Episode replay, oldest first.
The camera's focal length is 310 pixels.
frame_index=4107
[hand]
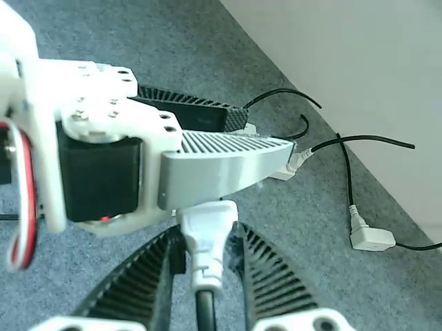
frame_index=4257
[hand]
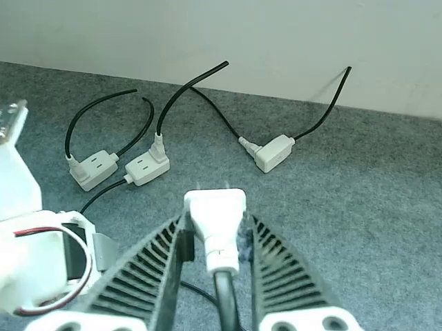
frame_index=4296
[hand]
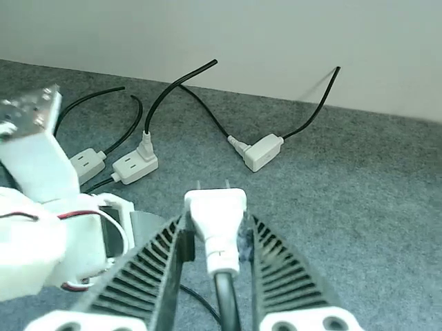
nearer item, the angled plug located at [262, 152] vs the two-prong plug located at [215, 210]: The two-prong plug.
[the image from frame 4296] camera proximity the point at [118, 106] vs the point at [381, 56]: The point at [381, 56].
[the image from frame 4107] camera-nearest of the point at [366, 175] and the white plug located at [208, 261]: The white plug located at [208, 261].
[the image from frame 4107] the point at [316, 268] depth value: 37.8 centimeters.
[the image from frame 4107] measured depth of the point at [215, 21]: 51.9 centimeters.
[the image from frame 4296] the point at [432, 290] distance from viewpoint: 34.4 centimeters.
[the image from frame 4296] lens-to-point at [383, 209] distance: 38.8 centimeters.
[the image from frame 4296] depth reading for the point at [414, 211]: 38.9 centimeters.
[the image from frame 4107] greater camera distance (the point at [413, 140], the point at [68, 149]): The point at [413, 140].
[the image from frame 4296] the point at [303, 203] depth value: 38.7 centimeters.
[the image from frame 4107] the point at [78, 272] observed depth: 28.8 centimeters.
